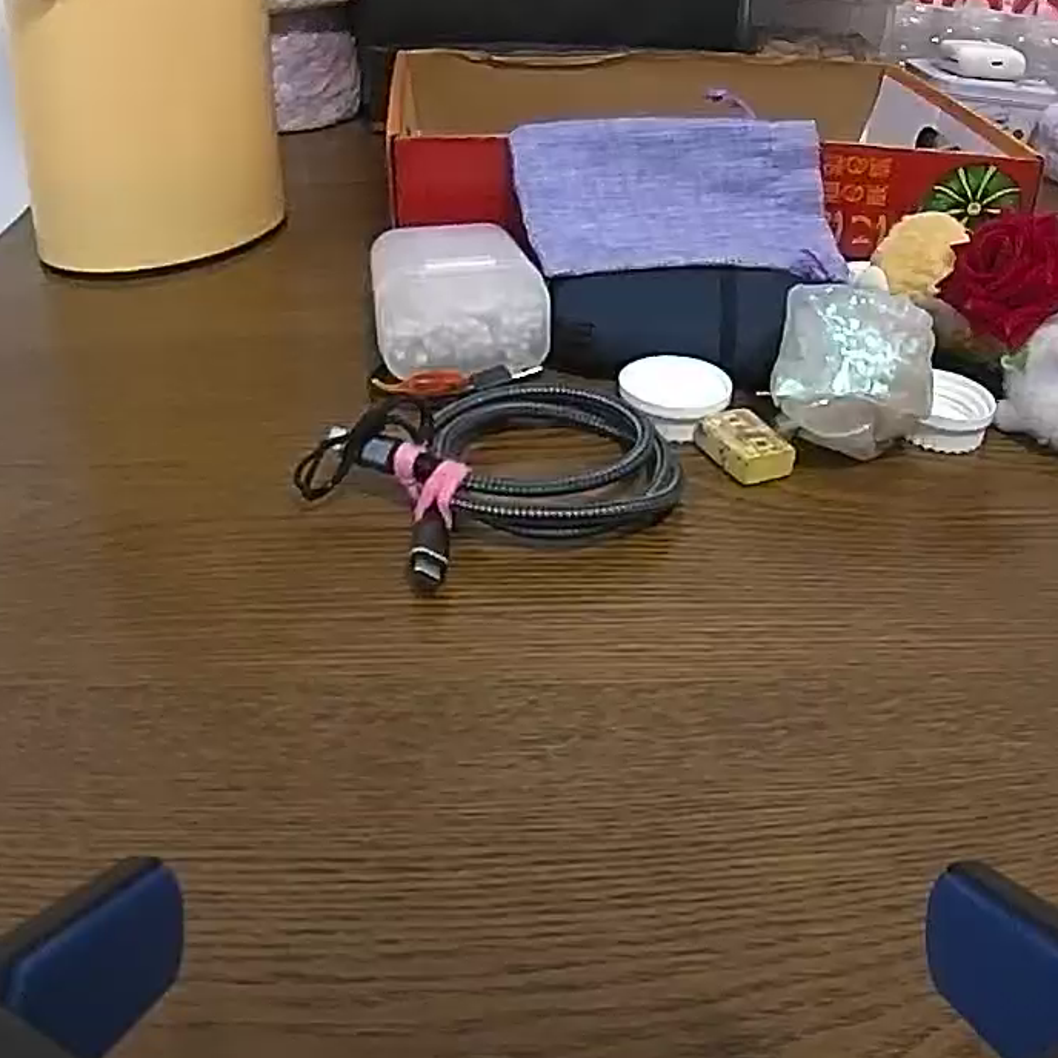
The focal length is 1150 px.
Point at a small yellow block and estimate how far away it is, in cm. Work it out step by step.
Position in the image: (751, 449)
Opposite edges: (706, 416), (783, 479)
Apparent size = √((783 − 706)² + (479 − 416)²) = 99 px
True size ≈ 3.5 cm
Distance from the camera = focal length × true size ÷ apparent size = 1150 × 3.5 ÷ 99 = 40.7 cm
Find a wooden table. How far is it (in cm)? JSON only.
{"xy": [558, 723], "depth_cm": 29.3}
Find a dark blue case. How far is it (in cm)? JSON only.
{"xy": [666, 316], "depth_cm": 42.6}
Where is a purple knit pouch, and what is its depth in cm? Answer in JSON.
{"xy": [666, 192], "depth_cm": 48.0}
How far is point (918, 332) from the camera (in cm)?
36.7
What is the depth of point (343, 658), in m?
0.310
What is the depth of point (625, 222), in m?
0.466
